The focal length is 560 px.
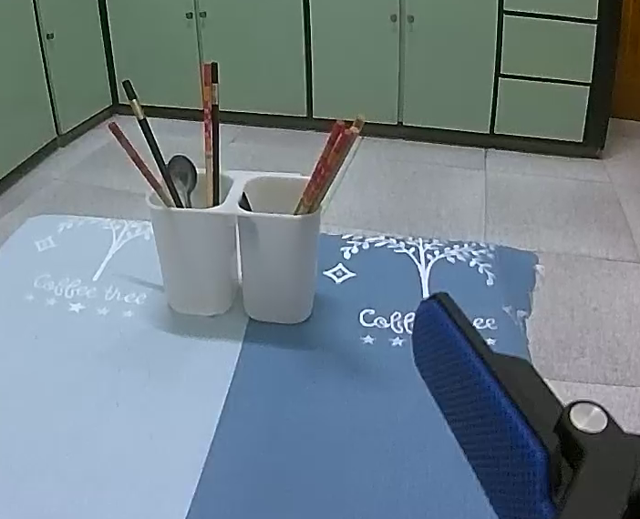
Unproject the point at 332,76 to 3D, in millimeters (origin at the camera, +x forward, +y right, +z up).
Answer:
(2072, 61, 693)

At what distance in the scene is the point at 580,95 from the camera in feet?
6.073

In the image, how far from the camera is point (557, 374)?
113.8cm

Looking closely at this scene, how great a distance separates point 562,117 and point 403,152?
63.9cm

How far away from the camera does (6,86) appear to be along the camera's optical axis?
5.447 ft

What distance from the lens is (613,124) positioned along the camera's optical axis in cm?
227.4

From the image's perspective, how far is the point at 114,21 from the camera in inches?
84.57

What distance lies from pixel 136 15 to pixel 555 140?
179.9 cm

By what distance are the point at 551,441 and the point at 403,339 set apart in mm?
428

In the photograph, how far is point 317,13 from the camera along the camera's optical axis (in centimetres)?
193.9

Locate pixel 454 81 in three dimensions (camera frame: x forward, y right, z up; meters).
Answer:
(1.959, 0.518, 0.627)

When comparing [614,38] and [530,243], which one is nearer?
[530,243]

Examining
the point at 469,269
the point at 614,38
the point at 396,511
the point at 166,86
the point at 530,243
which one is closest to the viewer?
the point at 396,511

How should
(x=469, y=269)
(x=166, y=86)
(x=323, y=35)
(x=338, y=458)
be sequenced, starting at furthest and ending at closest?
(x=166, y=86) > (x=323, y=35) > (x=469, y=269) > (x=338, y=458)

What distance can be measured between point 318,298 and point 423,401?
0.522ft

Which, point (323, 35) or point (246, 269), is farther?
point (323, 35)

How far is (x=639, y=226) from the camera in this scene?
159.1 centimetres

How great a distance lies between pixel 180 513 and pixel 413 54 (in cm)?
188.4

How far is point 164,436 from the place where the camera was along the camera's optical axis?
1.336ft

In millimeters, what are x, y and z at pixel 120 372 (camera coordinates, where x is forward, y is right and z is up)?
(459, -167, -103)

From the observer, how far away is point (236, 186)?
1.606ft

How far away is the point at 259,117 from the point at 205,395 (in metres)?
1.937

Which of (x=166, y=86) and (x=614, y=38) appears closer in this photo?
(x=614, y=38)
